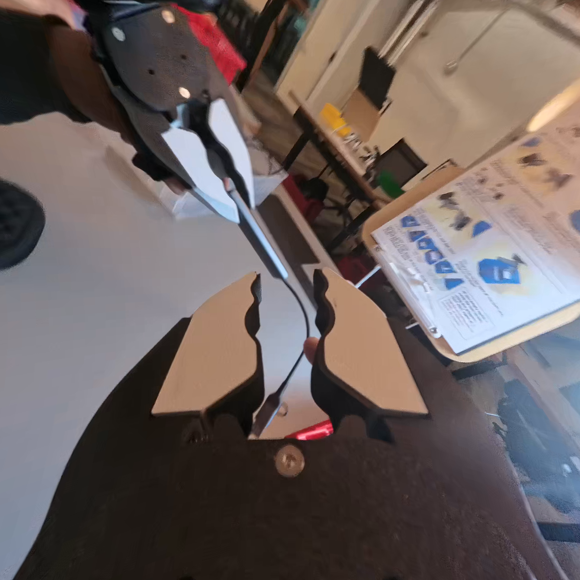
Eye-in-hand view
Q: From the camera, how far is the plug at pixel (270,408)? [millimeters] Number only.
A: 312
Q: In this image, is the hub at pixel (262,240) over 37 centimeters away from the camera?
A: no
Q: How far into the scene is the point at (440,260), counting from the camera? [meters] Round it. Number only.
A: 0.47
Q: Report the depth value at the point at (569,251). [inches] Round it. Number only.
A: 16
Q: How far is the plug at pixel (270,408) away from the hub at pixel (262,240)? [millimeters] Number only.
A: 212
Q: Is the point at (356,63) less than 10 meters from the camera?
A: yes
